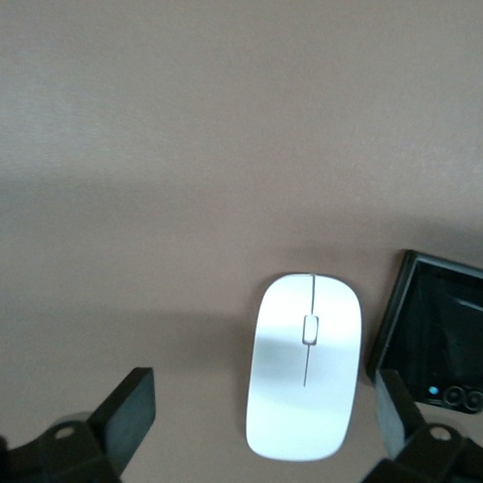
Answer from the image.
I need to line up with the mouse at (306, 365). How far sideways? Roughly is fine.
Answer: 2 centimeters to the right
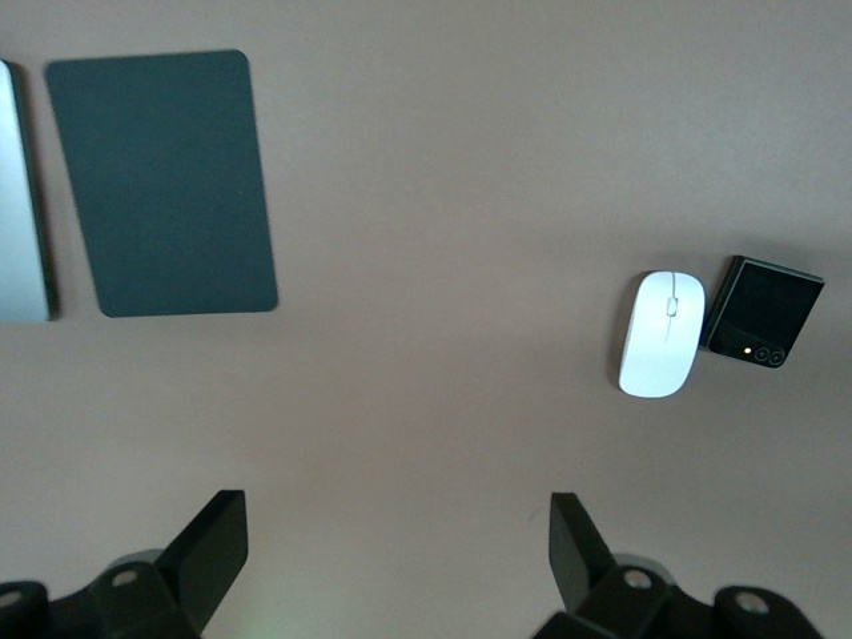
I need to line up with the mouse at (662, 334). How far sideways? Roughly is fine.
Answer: 20 centimeters to the right
